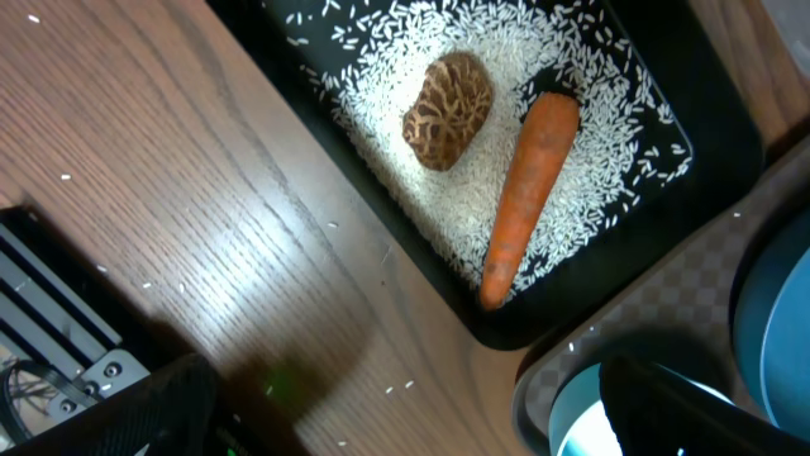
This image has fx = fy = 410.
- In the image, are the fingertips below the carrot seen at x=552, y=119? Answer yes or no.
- Yes
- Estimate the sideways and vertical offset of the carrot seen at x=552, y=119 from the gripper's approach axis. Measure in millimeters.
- Right 77 millimeters / up 29 millimeters
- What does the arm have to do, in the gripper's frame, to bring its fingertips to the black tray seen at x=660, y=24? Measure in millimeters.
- Right 133 millimeters / up 75 millimeters / forward 169 millimeters
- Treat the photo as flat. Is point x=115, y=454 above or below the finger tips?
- Below
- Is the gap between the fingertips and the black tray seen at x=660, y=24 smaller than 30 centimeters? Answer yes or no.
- Yes
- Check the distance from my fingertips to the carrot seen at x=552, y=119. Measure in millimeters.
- approx 170 millimeters
